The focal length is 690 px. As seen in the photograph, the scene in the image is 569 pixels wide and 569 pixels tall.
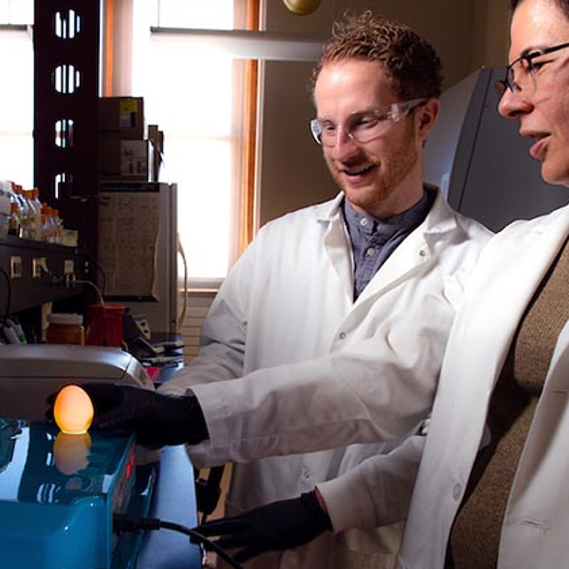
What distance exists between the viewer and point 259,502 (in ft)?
4.58

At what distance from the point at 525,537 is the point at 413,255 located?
66 cm

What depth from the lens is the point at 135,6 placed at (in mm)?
5449

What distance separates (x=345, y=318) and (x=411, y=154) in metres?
0.36

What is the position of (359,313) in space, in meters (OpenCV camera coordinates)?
(0.15, 0.06, 1.35)

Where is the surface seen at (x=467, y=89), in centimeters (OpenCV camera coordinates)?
(90, -96, 353)

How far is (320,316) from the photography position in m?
1.43

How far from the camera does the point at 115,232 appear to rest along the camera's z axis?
3.68 metres

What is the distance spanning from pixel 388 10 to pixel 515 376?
4863mm

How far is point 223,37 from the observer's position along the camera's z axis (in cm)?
366

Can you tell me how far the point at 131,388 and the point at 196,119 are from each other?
15.5ft

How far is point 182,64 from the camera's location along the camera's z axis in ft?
17.8

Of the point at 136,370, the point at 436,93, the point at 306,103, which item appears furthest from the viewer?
the point at 306,103

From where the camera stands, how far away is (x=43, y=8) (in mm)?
3227

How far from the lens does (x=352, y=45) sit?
1383mm

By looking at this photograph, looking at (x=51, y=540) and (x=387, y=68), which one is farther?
(x=387, y=68)

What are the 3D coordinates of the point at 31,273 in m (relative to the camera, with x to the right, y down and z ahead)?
(-0.76, -0.03, 2.07)

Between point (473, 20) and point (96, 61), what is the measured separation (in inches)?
124

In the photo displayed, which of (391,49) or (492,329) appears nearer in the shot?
(492,329)

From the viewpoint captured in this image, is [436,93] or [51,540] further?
[436,93]

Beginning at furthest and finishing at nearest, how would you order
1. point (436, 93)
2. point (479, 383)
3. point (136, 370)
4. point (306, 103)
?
point (306, 103), point (436, 93), point (136, 370), point (479, 383)

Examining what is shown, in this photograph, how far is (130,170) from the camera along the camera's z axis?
3.77 m

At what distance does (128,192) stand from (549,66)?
3.00 m
